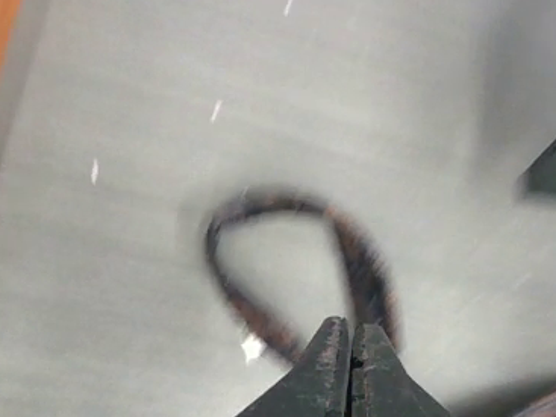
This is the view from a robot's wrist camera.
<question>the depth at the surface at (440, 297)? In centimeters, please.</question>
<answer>Approximately 37.4cm.</answer>
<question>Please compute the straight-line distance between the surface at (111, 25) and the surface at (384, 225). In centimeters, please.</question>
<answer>Approximately 17.7cm.</answer>
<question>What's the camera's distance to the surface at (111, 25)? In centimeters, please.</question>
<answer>Approximately 35.4cm.</answer>
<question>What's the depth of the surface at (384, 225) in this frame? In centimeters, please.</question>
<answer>Approximately 37.1cm.</answer>
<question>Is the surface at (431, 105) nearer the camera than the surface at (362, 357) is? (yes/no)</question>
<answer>No.</answer>
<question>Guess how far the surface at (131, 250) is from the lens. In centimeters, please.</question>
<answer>Approximately 34.7cm.</answer>
